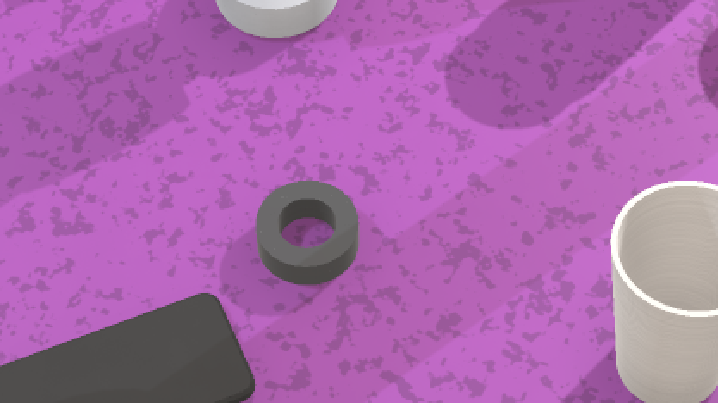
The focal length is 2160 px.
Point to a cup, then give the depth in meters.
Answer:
(684, 269), 1.126 meters

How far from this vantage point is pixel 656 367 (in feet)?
3.587

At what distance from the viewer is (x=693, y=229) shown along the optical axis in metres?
1.101

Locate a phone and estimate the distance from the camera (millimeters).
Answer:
[111, 388], 1135 millimeters

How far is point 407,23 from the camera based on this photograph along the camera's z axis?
1.279m

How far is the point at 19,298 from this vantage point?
1176 mm

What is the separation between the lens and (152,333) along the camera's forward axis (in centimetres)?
115.3
